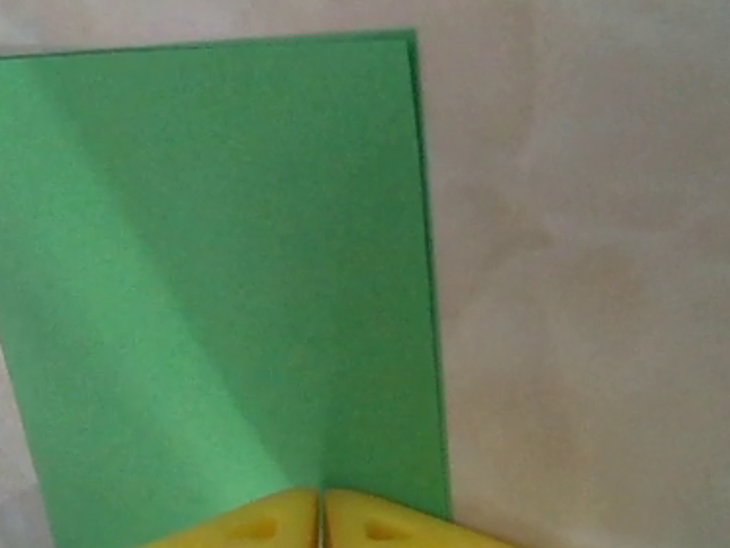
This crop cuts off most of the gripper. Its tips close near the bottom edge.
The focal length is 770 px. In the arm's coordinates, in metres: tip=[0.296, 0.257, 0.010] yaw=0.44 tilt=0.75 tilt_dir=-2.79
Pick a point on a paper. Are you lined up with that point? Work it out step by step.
Paper: pixel (198, 218)
Going straight down, the gripper lands at: (330, 526)
Offset right in the image ~ -0.020 m
Offset up in the image ~ 0.035 m
Image right, in the arm's axes = (cos(yaw), sin(yaw)) = (cos(0.44), sin(0.44)) = (0.905, 0.426)
Image up, in the arm's axes = (-sin(yaw), cos(yaw)) = (-0.426, 0.905)
Move = offset right * image right + offset up * image up = -0.020 * (0.905, 0.426) + 0.035 * (-0.426, 0.905) = (-0.033, 0.023) m
Target = tip + move = (0.296, 0.257) + (-0.033, 0.023) = (0.263, 0.280) m
Length of the move = sqrt((-0.033)**2 + 0.023**2) = 0.040 m
Lined up (within 0.02 m)? 0.040 >= 0.02, so no
